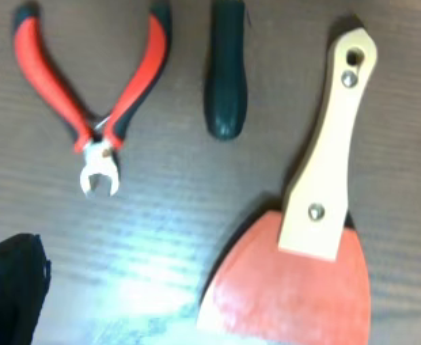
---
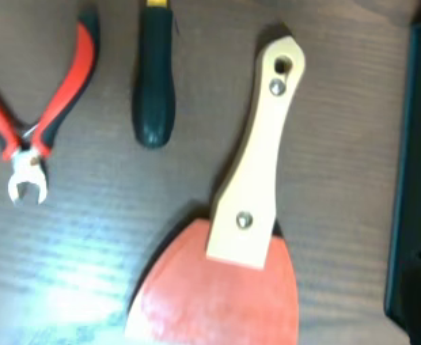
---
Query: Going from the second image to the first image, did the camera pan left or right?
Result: Left
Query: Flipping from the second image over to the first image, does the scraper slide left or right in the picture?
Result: Right
